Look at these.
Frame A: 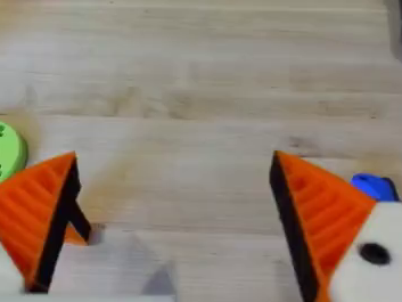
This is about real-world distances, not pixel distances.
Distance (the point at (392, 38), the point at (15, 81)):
496 millimeters
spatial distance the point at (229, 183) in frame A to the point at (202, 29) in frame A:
228 millimeters
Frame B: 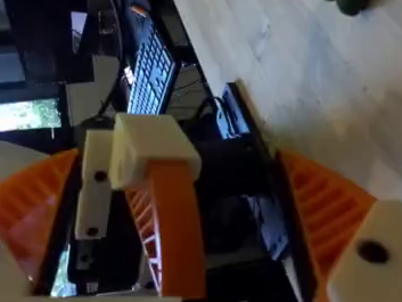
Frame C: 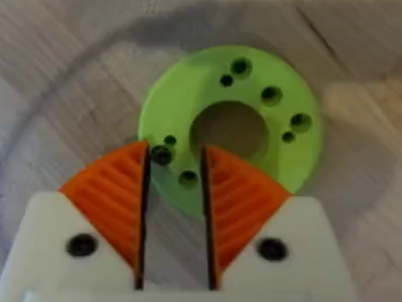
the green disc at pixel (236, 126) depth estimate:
220 millimeters
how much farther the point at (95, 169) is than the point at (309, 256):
30 millimeters
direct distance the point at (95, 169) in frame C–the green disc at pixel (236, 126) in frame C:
80 millimeters
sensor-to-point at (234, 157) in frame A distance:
478 millimeters
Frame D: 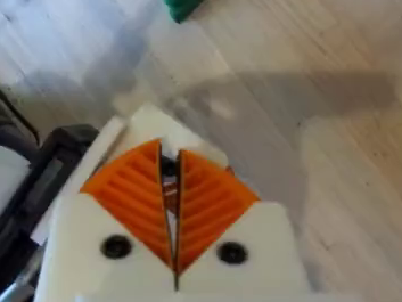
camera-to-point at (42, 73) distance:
375 millimeters
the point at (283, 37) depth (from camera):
354 millimeters
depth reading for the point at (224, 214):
158 millimeters
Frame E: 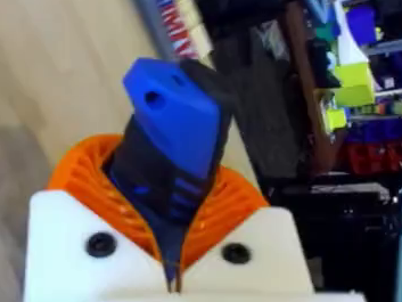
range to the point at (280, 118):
3215 millimeters
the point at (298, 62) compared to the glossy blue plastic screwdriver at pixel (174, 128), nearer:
The glossy blue plastic screwdriver at pixel (174, 128)
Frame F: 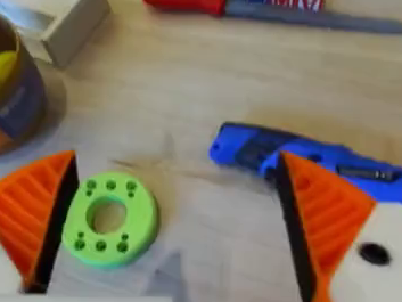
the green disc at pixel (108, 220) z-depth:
384 millimeters
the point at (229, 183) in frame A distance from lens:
463 millimeters
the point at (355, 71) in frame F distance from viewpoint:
451 millimeters
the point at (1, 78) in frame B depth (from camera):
2974 millimeters
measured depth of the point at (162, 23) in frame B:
754 millimeters
